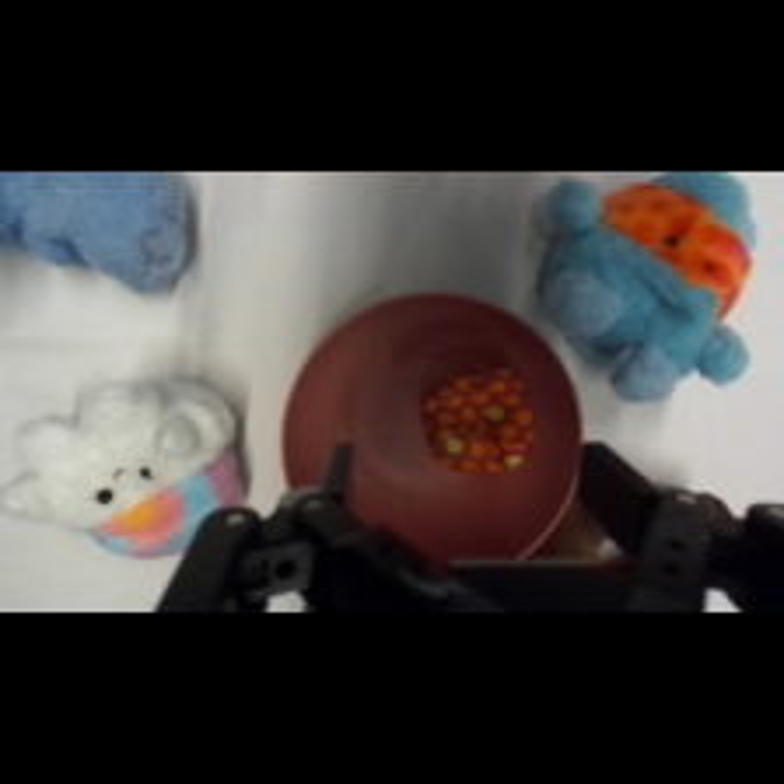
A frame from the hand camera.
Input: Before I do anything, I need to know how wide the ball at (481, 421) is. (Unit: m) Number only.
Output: 0.073
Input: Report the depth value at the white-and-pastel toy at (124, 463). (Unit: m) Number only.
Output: 0.250
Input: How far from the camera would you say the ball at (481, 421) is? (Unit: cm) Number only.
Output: 29.2
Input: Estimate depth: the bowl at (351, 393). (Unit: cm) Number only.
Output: 28.9
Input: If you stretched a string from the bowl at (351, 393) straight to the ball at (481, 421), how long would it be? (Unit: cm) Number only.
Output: 9.1
